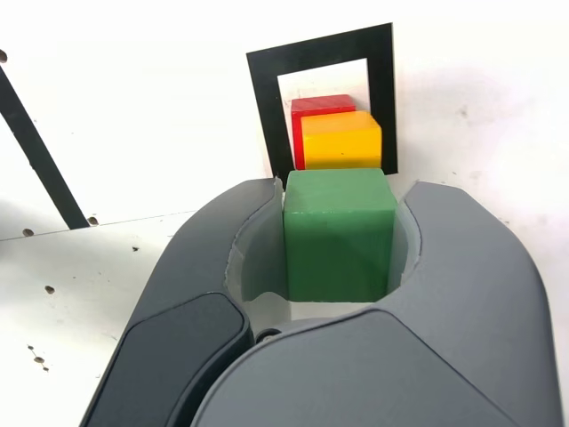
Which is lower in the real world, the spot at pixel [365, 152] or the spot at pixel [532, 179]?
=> the spot at pixel [532, 179]
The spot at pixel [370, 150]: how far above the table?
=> 8.8 cm
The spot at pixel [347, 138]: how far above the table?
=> 8.7 cm
